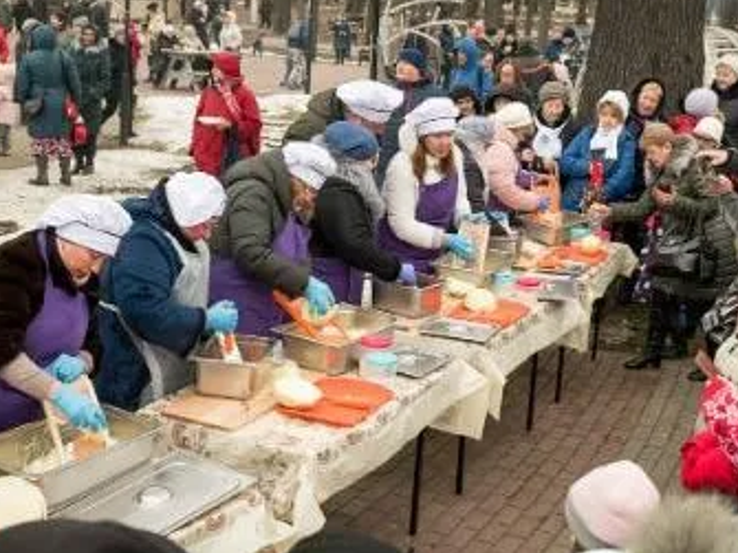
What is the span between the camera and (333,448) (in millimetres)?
3831

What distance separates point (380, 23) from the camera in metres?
10.00

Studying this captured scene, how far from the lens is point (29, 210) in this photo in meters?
11.0

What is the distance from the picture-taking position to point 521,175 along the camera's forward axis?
7860mm

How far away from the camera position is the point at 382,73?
36.2 ft

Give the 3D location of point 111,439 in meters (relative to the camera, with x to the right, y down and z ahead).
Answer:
(-0.83, 0.52, 3.51)

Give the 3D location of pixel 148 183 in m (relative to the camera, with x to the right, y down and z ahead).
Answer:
(-2.60, -1.11, 12.68)

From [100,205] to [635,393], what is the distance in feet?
14.6

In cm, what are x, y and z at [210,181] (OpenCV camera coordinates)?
(-61, -37, 411)

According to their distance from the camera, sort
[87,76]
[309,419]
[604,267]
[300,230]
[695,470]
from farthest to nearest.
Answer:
[87,76] > [604,267] > [300,230] > [309,419] > [695,470]

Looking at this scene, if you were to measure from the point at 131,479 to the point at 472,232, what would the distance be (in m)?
3.17

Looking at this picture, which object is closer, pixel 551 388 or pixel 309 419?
pixel 309 419

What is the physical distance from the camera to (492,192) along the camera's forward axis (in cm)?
728

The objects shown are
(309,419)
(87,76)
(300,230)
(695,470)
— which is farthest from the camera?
(87,76)

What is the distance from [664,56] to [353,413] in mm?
6754

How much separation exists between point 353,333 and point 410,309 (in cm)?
57

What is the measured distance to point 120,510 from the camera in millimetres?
3236

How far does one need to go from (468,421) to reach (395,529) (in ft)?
2.14

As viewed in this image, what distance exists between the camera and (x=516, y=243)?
21.3 feet

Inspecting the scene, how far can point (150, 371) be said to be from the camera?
4275 millimetres

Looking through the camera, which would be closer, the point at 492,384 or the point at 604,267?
the point at 492,384

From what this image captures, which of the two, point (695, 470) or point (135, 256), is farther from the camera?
point (135, 256)

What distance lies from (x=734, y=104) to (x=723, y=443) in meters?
6.62
